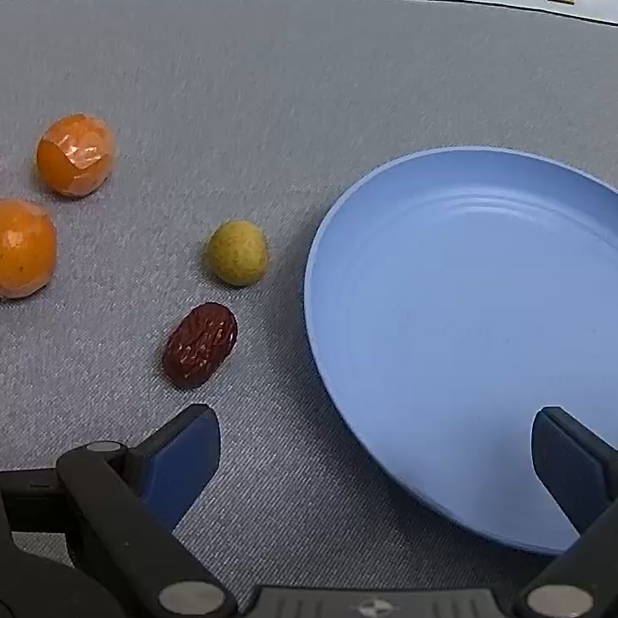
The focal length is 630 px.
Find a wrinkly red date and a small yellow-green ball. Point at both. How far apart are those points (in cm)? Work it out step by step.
Wrinkly red date: pixel (204, 338), depth ≈ 21.6 cm
Small yellow-green ball: pixel (237, 251), depth ≈ 24.3 cm
Offset in the image plane ≈ 3.2 cm
Depth offset = 24.3 − 21.6 = 2.7 cm
Distance = √(offset in the image plane² + depth offset²) = √(3.2² + 2.7²) = 4.2 cm
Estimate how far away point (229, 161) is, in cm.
30.2
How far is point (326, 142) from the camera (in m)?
0.327
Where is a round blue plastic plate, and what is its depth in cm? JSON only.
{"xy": [480, 289], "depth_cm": 27.8}
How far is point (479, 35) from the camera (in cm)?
44.4
